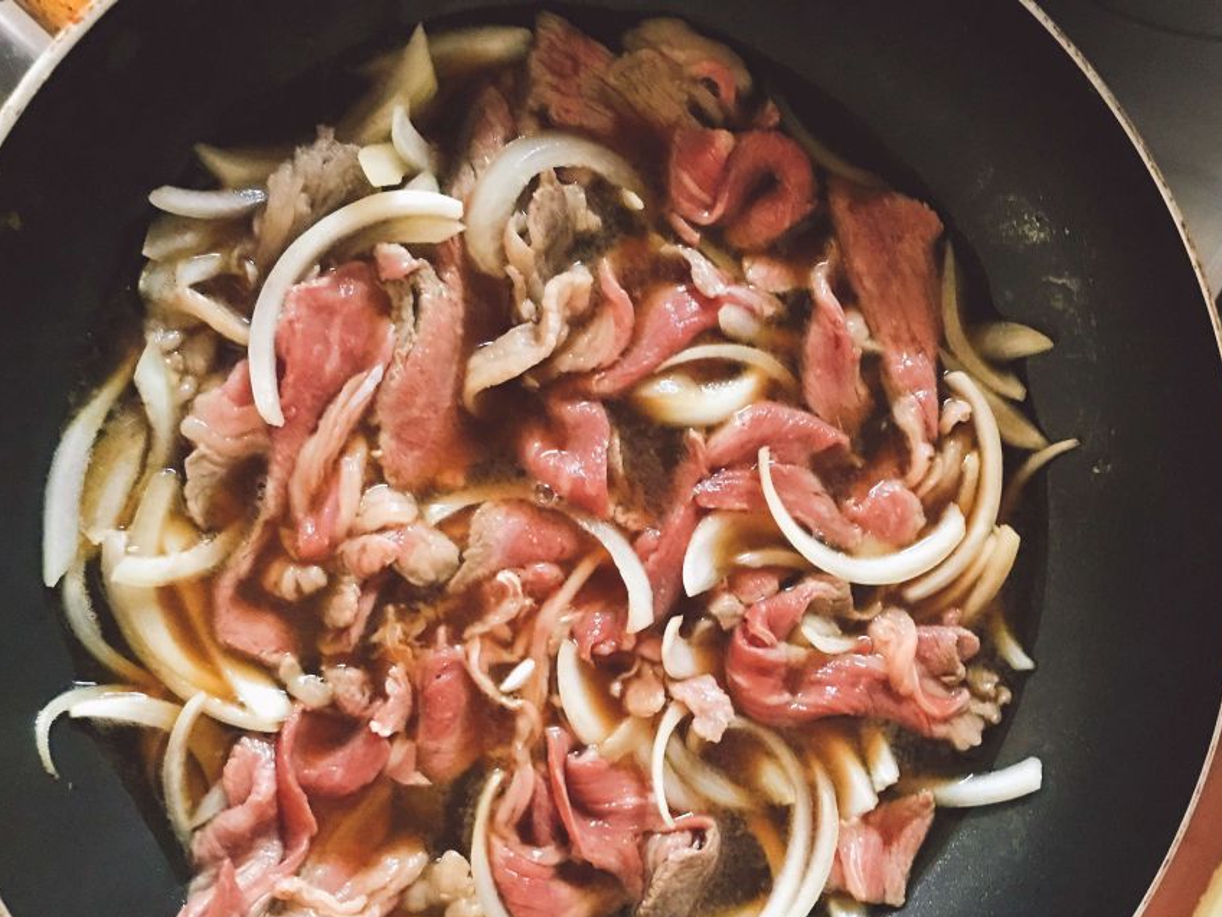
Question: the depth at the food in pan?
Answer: about 335 millimeters

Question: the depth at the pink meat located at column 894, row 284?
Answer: about 337 millimeters

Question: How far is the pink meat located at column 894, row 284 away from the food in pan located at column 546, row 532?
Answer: about 92 millimeters

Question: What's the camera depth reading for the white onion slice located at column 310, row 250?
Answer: about 315 millimeters

